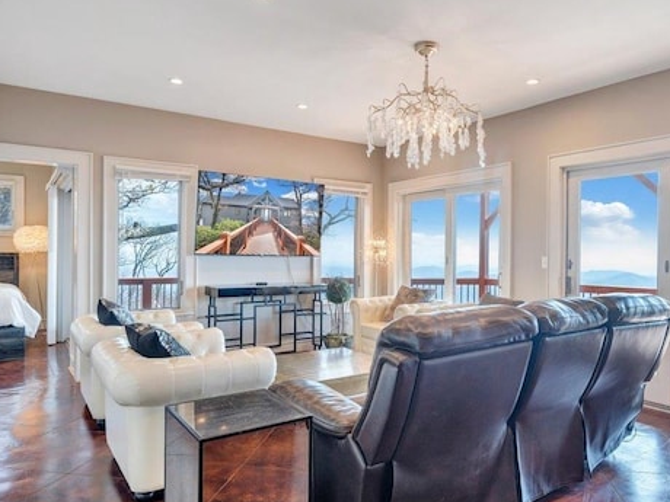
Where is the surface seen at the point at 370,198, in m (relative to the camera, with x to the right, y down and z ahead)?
(0.50, -0.72, 6.81)

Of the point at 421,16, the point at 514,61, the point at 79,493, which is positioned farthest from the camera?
the point at 514,61

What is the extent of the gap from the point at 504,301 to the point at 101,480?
9.20 ft

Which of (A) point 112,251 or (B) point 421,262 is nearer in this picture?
(A) point 112,251

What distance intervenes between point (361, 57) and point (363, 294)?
363 centimetres

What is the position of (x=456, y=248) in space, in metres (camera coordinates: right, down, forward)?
(1.49, -0.03, 5.96)

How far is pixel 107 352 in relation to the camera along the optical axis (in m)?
2.69

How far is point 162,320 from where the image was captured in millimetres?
4495

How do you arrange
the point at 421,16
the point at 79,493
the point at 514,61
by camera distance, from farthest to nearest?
the point at 514,61 → the point at 421,16 → the point at 79,493

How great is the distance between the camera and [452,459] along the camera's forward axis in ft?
6.52

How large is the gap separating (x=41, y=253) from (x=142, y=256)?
11.8 feet

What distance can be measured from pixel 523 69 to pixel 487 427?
3.05 metres

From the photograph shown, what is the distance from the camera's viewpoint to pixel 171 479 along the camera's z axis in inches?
80.0

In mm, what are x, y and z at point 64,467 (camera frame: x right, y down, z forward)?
(-1523, 1233, 2937)

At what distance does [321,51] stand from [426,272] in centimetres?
345

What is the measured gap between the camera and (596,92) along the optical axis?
14.1 feet

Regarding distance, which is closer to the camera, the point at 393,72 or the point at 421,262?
the point at 393,72

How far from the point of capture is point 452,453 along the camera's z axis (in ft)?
6.47

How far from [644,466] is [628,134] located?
2.69 metres

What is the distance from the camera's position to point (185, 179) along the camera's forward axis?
553 centimetres

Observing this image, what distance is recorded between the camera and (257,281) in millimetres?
6118

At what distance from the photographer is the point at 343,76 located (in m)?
4.24
